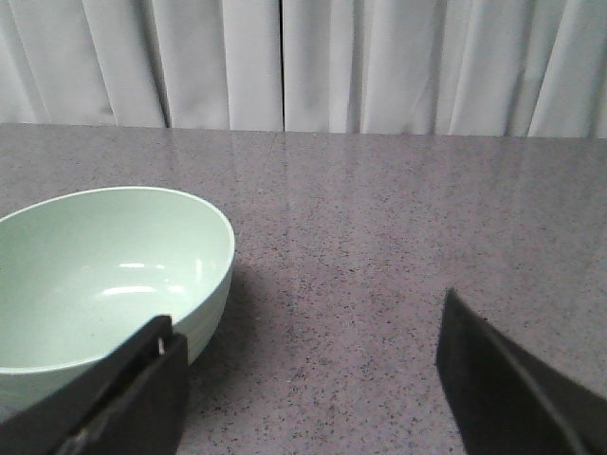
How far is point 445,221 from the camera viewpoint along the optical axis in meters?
0.537

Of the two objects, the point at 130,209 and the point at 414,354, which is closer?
the point at 414,354

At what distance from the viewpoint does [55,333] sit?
0.369 metres

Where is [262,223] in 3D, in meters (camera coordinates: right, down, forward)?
(-0.044, 0.008, 0.537)

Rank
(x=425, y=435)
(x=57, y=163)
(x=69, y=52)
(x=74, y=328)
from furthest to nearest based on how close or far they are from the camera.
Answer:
(x=69, y=52) > (x=57, y=163) > (x=74, y=328) > (x=425, y=435)

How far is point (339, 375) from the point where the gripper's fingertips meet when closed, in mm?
256

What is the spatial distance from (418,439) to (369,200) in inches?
12.41

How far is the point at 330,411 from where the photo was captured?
0.329m

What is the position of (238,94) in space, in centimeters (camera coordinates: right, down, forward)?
(-9.9, -19.6, 75.0)

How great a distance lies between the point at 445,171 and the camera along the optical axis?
64.6 centimetres

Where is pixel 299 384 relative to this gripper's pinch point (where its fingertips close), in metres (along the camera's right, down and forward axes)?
(-0.004, 0.093, 0.232)

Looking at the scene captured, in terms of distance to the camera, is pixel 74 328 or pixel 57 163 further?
pixel 57 163

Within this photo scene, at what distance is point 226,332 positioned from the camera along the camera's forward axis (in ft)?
1.292

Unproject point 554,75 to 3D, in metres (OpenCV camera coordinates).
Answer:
(0.372, -0.207, 0.690)

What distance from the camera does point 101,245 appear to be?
0.411m

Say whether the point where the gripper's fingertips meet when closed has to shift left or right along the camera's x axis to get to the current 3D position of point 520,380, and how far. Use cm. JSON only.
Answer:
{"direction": "right", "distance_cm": 3.4}

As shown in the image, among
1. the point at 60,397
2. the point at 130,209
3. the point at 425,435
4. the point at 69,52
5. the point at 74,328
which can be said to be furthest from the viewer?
the point at 69,52

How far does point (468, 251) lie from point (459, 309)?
40.3 centimetres

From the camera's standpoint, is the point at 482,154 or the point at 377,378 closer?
the point at 377,378

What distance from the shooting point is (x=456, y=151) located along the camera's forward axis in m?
0.704

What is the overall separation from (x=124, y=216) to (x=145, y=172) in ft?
0.830

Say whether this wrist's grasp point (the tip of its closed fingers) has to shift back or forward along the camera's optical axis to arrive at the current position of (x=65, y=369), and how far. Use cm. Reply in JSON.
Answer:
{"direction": "forward", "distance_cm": 12.5}

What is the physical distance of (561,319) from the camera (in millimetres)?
404

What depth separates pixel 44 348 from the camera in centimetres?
35.5

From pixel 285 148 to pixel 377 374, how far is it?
1.425ft

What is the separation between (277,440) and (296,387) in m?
0.043

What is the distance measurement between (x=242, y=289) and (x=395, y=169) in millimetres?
314
